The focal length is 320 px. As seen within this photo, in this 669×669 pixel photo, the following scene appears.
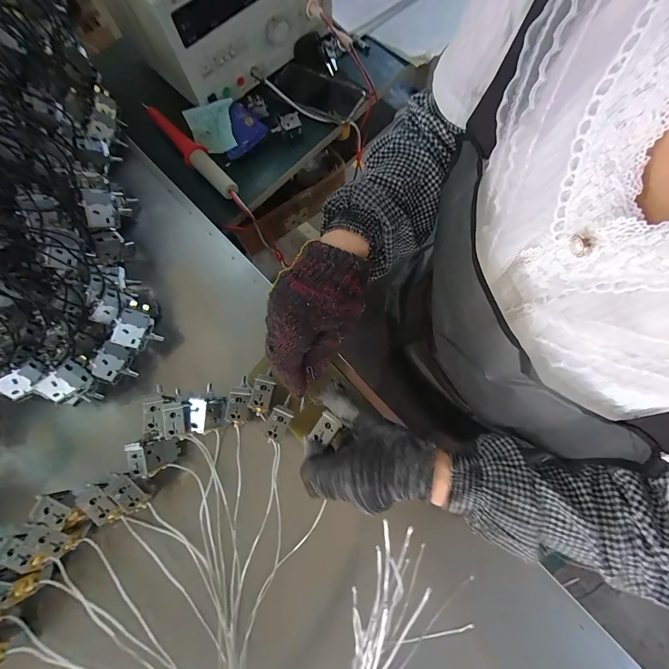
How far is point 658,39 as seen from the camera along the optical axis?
0.137 metres

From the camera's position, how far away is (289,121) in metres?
0.564

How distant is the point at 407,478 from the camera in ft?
0.966

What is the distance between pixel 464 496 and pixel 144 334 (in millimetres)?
404

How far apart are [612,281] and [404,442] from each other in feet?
0.669

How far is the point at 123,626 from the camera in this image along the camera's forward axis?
1.145 feet

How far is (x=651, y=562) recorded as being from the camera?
234 mm

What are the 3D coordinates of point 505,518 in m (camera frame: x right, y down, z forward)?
(0.145, 0.155, 0.269)

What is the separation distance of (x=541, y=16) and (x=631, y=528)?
13.62 inches

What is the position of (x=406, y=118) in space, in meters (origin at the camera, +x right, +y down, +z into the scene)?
(0.073, -0.221, 0.326)

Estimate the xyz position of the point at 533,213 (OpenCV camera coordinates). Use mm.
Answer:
(123, -75, 197)

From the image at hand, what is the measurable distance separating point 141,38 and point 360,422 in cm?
64.0

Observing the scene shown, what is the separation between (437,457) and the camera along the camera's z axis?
29.8 centimetres

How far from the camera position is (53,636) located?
0.352 meters

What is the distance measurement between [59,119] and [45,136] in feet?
0.101

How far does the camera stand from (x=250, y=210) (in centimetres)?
56.6

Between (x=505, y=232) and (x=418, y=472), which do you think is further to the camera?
(x=418, y=472)

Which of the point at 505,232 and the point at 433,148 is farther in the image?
the point at 433,148

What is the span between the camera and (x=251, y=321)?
77.8 centimetres

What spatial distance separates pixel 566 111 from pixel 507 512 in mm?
288

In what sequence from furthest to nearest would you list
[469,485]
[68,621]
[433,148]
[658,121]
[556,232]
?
[68,621] → [433,148] → [469,485] → [556,232] → [658,121]

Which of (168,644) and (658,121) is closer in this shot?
(658,121)

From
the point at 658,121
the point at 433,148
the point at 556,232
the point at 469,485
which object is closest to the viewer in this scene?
the point at 658,121
